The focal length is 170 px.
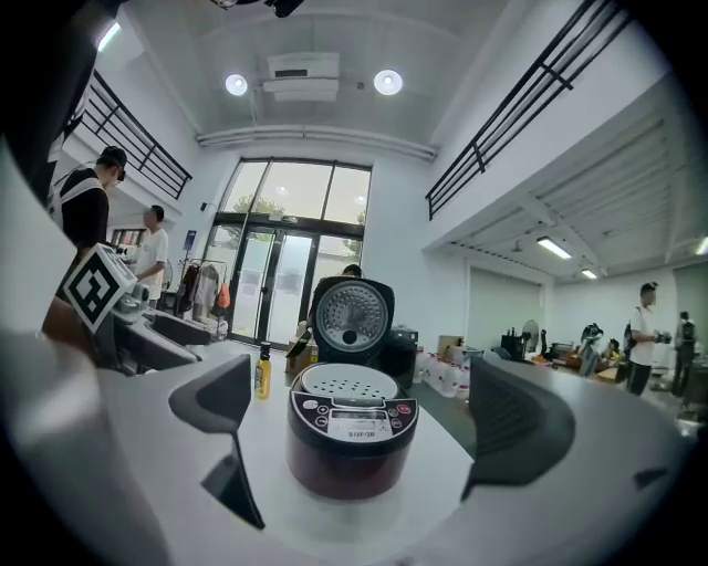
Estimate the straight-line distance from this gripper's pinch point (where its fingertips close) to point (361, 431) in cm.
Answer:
16.4

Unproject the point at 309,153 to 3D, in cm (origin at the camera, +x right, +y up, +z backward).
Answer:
(-108.4, 303.1, -335.5)

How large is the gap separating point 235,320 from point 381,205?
150.01 inches

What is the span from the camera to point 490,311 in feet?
10.333

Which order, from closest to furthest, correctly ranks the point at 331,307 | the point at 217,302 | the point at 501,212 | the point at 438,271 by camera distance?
the point at 331,307 < the point at 501,212 < the point at 217,302 < the point at 438,271

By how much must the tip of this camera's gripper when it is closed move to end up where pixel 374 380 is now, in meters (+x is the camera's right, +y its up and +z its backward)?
(0.062, -0.227, -0.315)

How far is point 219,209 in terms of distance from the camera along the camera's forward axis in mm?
3131

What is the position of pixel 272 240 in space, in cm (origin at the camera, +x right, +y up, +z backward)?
(-169.8, 82.2, -321.6)

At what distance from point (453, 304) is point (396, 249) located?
158.8cm

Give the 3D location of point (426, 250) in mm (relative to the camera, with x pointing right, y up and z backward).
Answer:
(1414, 587, -3126)

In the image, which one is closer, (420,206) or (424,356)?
(424,356)

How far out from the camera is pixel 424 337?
2.890 meters

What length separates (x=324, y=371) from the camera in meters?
0.430

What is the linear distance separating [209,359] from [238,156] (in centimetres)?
471.6

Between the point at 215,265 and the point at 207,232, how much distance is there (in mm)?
990

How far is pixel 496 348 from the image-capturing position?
2.722m

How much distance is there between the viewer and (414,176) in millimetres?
3398

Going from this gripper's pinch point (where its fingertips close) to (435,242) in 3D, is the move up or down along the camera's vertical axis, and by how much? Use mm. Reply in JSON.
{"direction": "up", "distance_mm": 717}

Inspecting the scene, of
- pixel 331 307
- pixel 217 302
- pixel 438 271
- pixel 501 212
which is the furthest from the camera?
pixel 438 271

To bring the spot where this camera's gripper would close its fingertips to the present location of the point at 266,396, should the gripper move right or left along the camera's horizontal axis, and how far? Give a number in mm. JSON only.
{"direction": "left", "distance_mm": 306}

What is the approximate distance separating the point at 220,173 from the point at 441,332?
6.125 metres

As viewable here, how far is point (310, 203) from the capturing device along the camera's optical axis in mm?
3379

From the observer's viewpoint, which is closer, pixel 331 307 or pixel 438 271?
pixel 331 307

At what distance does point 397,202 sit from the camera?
3279 mm

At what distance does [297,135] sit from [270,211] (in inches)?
75.06

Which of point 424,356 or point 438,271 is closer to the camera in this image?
point 424,356

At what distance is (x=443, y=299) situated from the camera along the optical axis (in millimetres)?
3041
